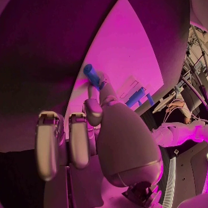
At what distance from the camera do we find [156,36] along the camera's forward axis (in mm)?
101

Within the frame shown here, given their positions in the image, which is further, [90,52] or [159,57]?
[159,57]

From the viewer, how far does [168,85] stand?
0.38 m

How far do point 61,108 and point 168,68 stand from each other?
0.36 meters

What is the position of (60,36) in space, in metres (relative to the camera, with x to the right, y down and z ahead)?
(-0.050, -0.061, 0.065)

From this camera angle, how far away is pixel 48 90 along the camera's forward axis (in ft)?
0.36

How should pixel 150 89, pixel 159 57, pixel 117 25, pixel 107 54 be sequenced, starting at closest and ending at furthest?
pixel 117 25 → pixel 107 54 → pixel 159 57 → pixel 150 89

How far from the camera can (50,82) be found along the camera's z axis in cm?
10.1

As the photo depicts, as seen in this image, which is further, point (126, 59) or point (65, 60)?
point (126, 59)

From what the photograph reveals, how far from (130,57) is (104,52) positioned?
51mm

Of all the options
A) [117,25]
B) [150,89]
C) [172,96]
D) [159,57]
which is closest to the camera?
[117,25]

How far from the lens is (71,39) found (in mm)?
74

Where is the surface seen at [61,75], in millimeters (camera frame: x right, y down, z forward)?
(-63, -35, 102)

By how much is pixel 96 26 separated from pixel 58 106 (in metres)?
0.14

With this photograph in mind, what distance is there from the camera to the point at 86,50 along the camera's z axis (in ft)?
0.30

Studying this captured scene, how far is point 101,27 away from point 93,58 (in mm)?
35

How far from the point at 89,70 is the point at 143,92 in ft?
0.48

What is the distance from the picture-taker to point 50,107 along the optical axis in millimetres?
137

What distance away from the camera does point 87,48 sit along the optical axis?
0.297ft

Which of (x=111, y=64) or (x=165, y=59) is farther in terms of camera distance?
(x=165, y=59)

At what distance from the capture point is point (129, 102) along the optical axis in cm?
21.1

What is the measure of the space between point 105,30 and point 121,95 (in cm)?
13.3

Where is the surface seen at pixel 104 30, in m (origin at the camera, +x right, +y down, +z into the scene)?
(0.000, -0.072, 0.078)
